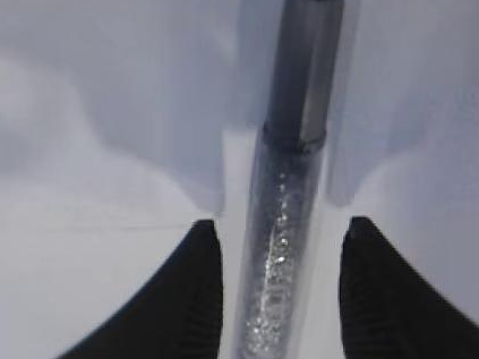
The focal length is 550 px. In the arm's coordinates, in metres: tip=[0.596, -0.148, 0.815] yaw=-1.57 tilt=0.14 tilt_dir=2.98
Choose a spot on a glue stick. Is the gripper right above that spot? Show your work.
Glue stick: at (280, 288)
Spot straight below the gripper: (279, 213)
Error right in the image ≈ 0.001 m
Error up in the image ≈ -0.023 m
Image right, in the arm's axes = (cos(yaw), sin(yaw)) = (cos(-1.57), sin(-1.57)) = (0.001, -1.000)
Image up, in the arm's axes = (-sin(yaw), cos(yaw)) = (1.000, 0.001)
Move = error right * image right + error up * image up = 0.001 * (0.001, -1.000) + (-0.023) * (1.000, 0.001) = (-0.023, -0.001) m
Target = tip + move = (0.596, -0.148) + (-0.023, -0.001) = (0.573, -0.149) m
Distance to move = sqrt((-0.023)^2 + (-0.001)^2) = 0.023 m
Lined up (within 0.02 m)? 0.023 >= 0.02, so no
